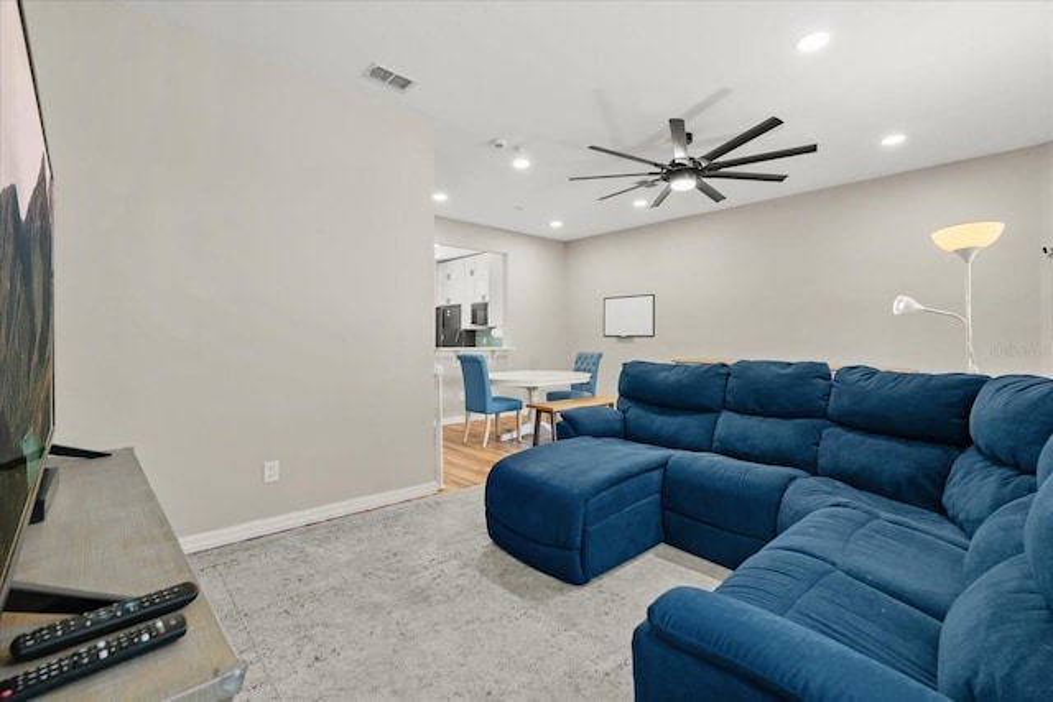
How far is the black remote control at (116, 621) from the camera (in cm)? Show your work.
Opposite edges: (9, 653), (198, 589)
Physical size parallel to the image plane: about 28.8 cm
Size in pixels = sqrt((198 - 9)^2 + (653 - 589)^2) = 200 px
Focal length: about 470 px
Distance = focal length * physical size / size in pixels = 470 * 28.8 / 200 = 67.7 cm
